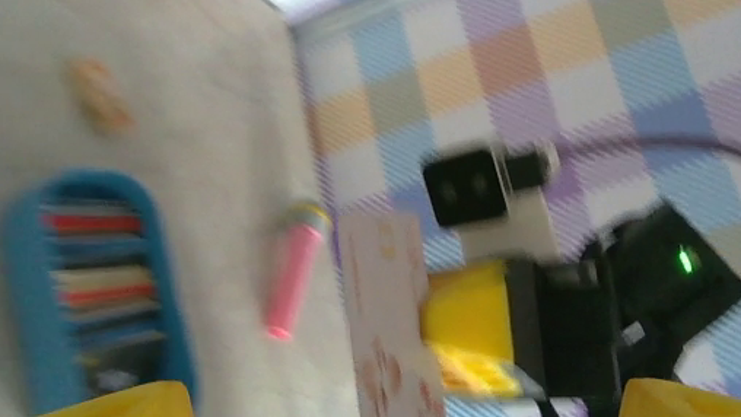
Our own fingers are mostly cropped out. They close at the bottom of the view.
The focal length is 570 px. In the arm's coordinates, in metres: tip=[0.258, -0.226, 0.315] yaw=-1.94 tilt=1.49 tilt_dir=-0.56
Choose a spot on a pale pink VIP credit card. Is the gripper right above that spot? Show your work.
Pale pink VIP credit card: at (400, 392)
Where the gripper would land: left of the picture
Offset right in the picture: about 0.081 m
Offset up in the picture: about 0.060 m
Picture right, in the arm's axes = (cos(yaw), sin(yaw)) = (cos(-1.94), sin(-1.94)) = (-0.361, -0.933)
Picture up, in the arm's axes = (-sin(yaw), cos(yaw)) = (0.933, -0.361)
Move = offset right * picture right + offset up * picture up = 0.081 * (-0.361, -0.933) + 0.060 * (0.933, -0.361) = (0.027, -0.097) m
Goal = tip + move = (0.258, -0.226) + (0.027, -0.097) = (0.285, -0.323) m
Length of the move = sqrt(0.027^2 + (-0.097)^2) = 0.101 m
Lined up (within 0.02 m)? 0.101 >= 0.02, so no
